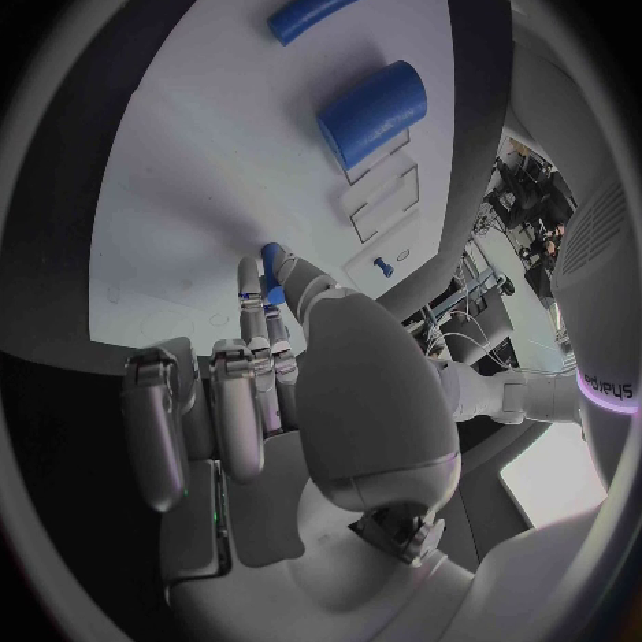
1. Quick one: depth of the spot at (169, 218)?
I'd estimate 3.5 in.
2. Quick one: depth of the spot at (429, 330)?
I'd estimate 53.5 in.
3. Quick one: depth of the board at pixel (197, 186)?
I'd estimate 3.4 in.
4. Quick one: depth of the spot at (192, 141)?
I'd estimate 2.6 in.
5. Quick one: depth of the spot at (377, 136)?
I'd estimate 3.0 in.
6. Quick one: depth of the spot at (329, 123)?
I'd estimate 2.9 in.
